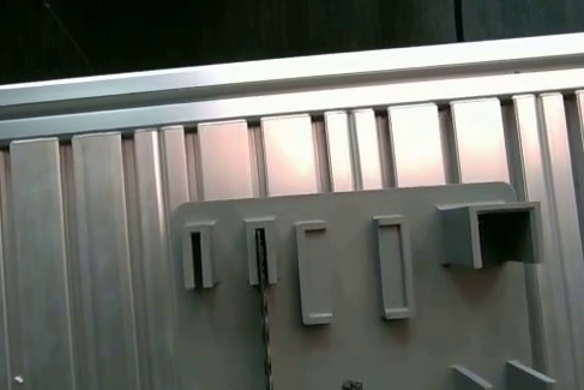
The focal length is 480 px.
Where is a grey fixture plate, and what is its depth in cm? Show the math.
Location: (410, 371)
Opposite edges: (177, 348), (528, 329)
Apparent size = sqrt((528 - 177)**2 + (348 - 329)**2) = 352 px
Physical size ~ 20.9 cm
Depth = focal length * physical size / apparent size = 480 * 20.9 / 352 = 28.5 cm
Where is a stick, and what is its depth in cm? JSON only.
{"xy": [269, 371], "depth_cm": 27.2}
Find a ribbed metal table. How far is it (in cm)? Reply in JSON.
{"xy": [41, 310], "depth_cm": 28.9}
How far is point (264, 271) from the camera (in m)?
0.269
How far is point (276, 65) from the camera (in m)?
0.296
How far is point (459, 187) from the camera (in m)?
0.286
